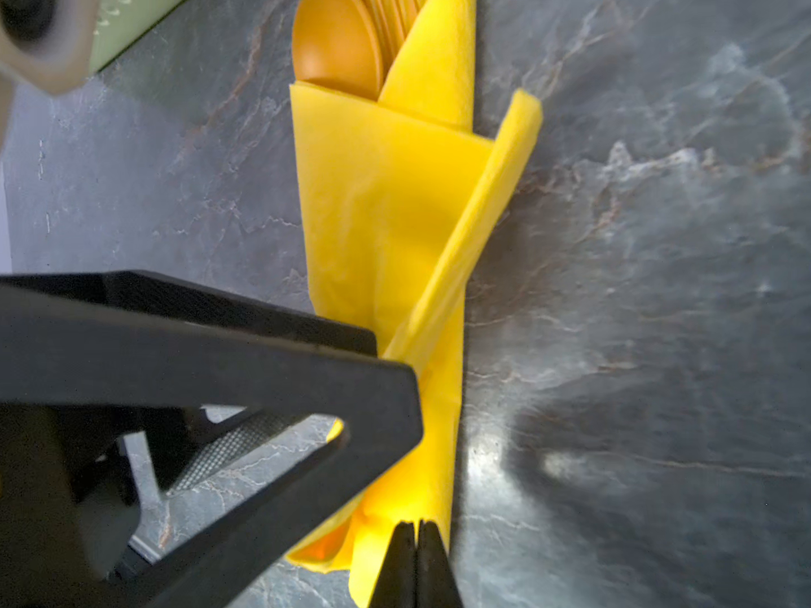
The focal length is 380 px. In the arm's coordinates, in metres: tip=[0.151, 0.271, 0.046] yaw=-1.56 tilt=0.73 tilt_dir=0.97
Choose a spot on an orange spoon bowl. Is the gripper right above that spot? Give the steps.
Orange spoon bowl: at (333, 47)
Where the gripper would land: (472, 486)
Gap right in the picture: about -0.042 m
Gap up in the picture: about 0.131 m
Picture right, in the arm's axes = (cos(yaw), sin(yaw)) = (cos(-1.56), sin(-1.56)) = (0.011, -1.000)
Picture up, in the arm's axes = (-sin(yaw), cos(yaw)) = (1.000, 0.011)
Move = gap right * picture right + gap up * picture up = -0.042 * (0.011, -1.000) + 0.131 * (1.000, 0.011) = (0.131, 0.043) m
Target = tip + move = (0.151, 0.271) + (0.131, 0.043) = (0.282, 0.314) m
Distance to move = sqrt(0.131^2 + 0.043^2) = 0.138 m
Lined up (within 0.02 m)? 0.138 >= 0.02, so no
